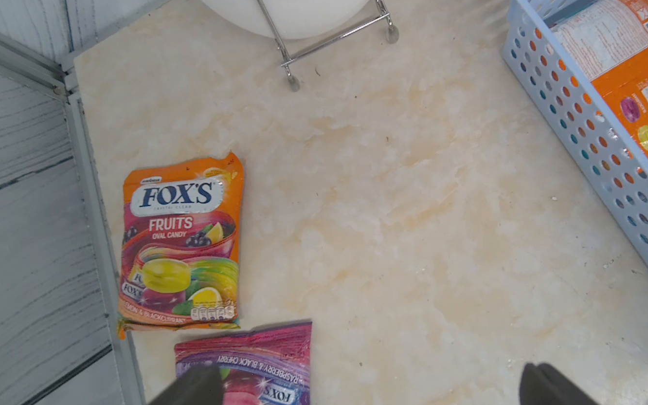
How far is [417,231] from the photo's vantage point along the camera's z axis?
11.44 inches

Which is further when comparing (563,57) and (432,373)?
(432,373)

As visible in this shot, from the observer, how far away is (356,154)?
31.7 cm

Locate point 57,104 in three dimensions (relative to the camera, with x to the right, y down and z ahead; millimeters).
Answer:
(-339, -120, 460)

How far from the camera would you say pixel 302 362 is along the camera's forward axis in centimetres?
29.3

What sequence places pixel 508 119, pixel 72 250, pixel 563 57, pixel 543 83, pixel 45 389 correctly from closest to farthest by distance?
pixel 563 57 < pixel 543 83 < pixel 508 119 < pixel 45 389 < pixel 72 250

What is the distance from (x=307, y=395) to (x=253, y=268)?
4.55 inches

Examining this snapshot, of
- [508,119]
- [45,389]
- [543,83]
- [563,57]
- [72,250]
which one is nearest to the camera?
[563,57]

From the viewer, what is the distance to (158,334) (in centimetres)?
35.0

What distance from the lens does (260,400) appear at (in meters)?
0.287

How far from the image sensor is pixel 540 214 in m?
0.263

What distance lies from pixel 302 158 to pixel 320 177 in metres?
0.027

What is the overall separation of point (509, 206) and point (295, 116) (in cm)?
22.1

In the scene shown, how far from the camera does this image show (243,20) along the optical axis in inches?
11.34

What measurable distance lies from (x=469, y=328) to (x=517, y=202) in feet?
0.359

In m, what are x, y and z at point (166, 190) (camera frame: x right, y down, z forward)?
(-0.153, -0.012, 0.344)

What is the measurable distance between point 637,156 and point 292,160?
27.2 centimetres

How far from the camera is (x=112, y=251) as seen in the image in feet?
1.332

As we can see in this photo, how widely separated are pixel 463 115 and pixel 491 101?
2.7cm

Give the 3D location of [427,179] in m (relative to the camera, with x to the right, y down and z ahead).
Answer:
(0.098, -0.020, 0.294)

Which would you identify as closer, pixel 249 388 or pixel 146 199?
pixel 249 388

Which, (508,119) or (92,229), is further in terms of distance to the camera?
(92,229)

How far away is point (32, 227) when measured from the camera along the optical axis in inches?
15.48
